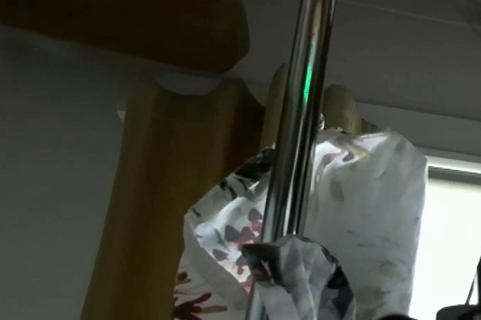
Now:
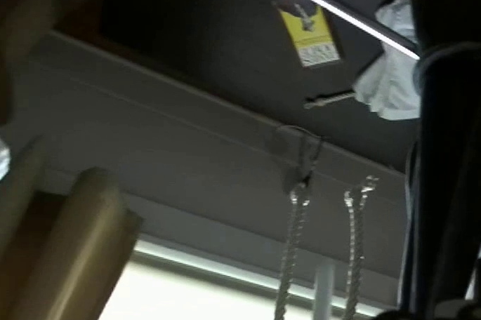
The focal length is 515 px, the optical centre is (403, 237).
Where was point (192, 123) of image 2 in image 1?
[388, 8]
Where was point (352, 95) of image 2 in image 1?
out of view
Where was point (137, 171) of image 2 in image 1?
[354, 75]
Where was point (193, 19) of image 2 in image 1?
out of view
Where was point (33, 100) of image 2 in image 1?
[250, 21]
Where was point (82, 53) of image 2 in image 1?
out of view
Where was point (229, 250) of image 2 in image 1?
[456, 143]
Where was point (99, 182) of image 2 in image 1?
[339, 100]
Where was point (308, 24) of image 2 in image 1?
out of view
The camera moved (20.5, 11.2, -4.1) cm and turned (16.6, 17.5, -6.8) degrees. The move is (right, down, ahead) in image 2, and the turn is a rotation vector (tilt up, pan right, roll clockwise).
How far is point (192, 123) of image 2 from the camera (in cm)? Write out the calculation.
In image 1: (388, 8)
Lens distortion: small
Without the rotation = (388, 8) rotated by (-16.6, -17.5, 6.8) degrees = (250, 155)
Parallax in x = 250 − 192 = 58 px
Pixels from centre = 250 − 403 = -153 px
Depth = (focal length × move right − pixels from centre × move ahead) ÷ parallax = (515 × 20.5 − (-153) × (-4.1)) ÷ 58 = (10557.5 − 627.3) ÷ 58 = 9930.2 ÷ 58 = 171.2 cm
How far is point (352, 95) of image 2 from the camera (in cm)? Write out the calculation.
In image 1: out of view, so can't triangulate
Depth ≈ 135.9 cm
